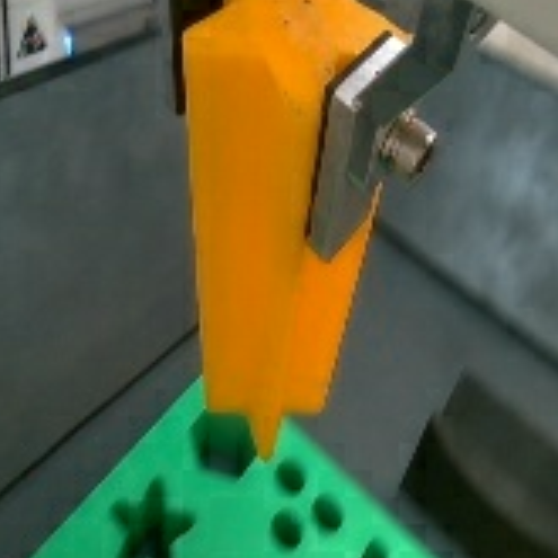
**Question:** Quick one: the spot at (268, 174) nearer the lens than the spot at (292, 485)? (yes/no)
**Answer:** Yes.

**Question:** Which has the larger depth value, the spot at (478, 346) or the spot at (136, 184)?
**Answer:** The spot at (478, 346).

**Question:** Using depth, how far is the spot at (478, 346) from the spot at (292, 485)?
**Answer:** 27.2 centimetres.

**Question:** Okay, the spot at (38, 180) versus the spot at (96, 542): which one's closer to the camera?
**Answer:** The spot at (96, 542).

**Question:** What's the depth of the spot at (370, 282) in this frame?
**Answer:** 61.0 centimetres.

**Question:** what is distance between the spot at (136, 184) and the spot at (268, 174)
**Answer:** 36.5 centimetres.

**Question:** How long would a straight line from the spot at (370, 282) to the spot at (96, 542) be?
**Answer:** 37.5 centimetres.

